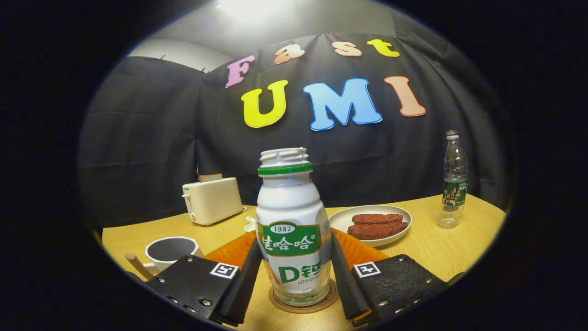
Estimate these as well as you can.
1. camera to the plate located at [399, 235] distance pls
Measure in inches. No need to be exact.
It's about 8in away.
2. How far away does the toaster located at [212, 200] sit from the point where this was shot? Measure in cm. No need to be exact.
It's about 44cm away.
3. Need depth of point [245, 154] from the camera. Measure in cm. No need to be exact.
The depth is 76cm.
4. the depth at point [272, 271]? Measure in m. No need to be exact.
Approximately 0.09m.
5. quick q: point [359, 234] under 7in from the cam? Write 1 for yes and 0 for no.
0
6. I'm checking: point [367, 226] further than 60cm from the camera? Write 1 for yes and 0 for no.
0
